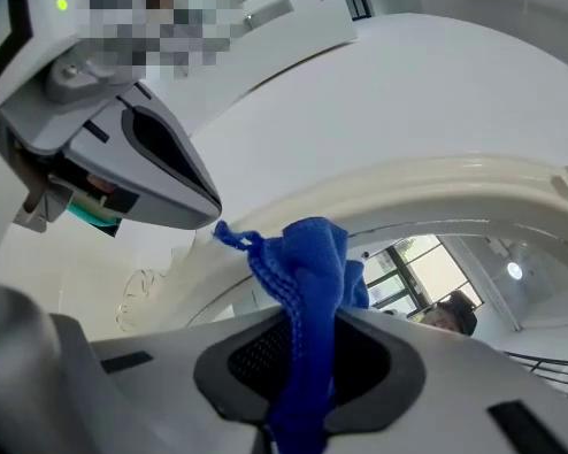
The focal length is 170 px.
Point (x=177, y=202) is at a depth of 9.5 centimetres.
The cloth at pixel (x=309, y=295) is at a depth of 8.4 centimetres.
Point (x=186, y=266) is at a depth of 18.6 centimetres.
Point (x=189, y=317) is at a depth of 19.2 centimetres.
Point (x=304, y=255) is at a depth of 9.3 centimetres.
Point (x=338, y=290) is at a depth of 8.5 centimetres.
